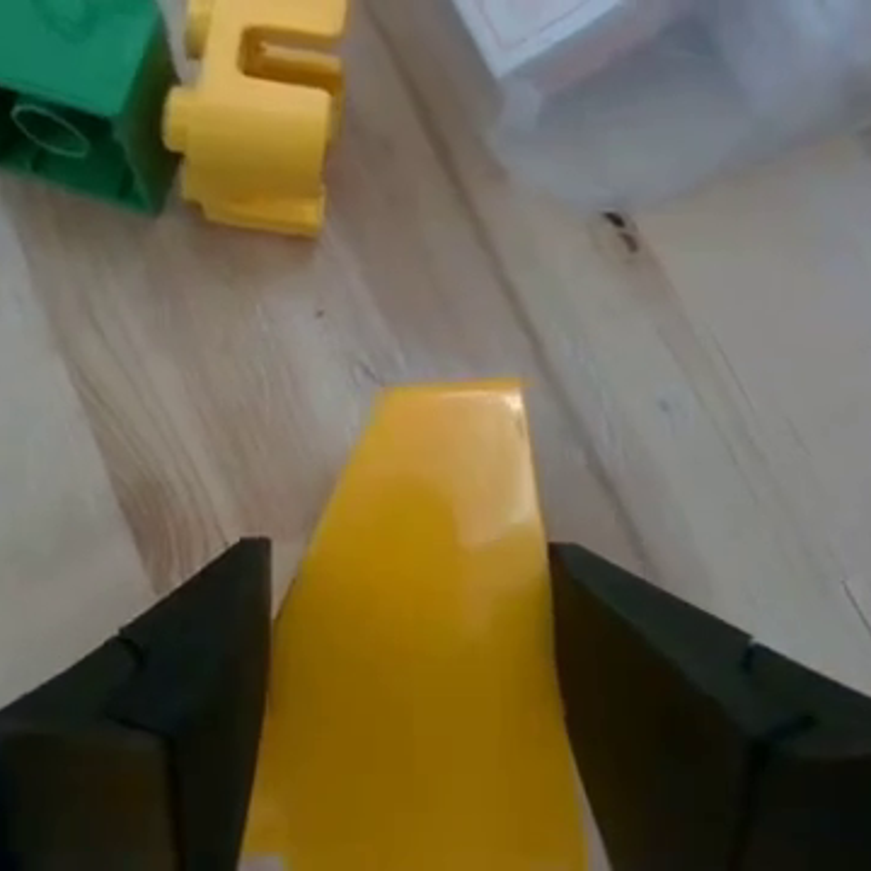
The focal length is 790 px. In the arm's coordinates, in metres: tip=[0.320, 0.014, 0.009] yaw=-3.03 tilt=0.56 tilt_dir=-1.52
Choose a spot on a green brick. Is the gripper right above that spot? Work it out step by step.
Green brick: at (47, 83)
Spot straight below the gripper: (411, 571)
Error right in the picture ≈ -0.052 m
Error up in the picture ≈ 0.068 m
Picture right, in the arm's axes = (cos(yaw), sin(yaw)) = (cos(-3.03), sin(-3.03)) = (-0.994, -0.111)
Picture up, in the arm's axes = (-sin(yaw), cos(yaw)) = (0.111, -0.994)
Move = error right × picture right + error up × picture up = -0.052 × (-0.994, -0.111) + 0.068 × (0.111, -0.994) = (0.059, -0.062) m
Goal = tip + move = (0.320, 0.014) + (0.059, -0.062) = (0.379, -0.048) m
Length of the move = √(0.059² + (-0.062)²) = 0.086 m
Lined up (within 0.02 m)? 0.086 ≥ 0.02, so no
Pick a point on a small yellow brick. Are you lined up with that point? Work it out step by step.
Small yellow brick: at (252, 110)
Spot straight below the gripper: (411, 571)
Error right in the picture ≈ -0.022 m
Error up in the picture ≈ 0.065 m
Picture right, in the arm's axes = (cos(yaw), sin(yaw)) = (cos(-3.03), sin(-3.03)) = (-0.994, -0.111)
Picture up, in the arm's axes = (-sin(yaw), cos(yaw)) = (0.111, -0.994)
Move = error right × picture right + error up × picture up = -0.022 × (-0.994, -0.111) + 0.065 × (0.111, -0.994) = (0.029, -0.062) m
Goal = tip + move = (0.320, 0.014) + (0.029, -0.062) = (0.349, -0.048) m
Length of the move = √(0.029² + (-0.062)²) = 0.068 m
Lined up (within 0.02 m)? 0.068 ≥ 0.02, so no
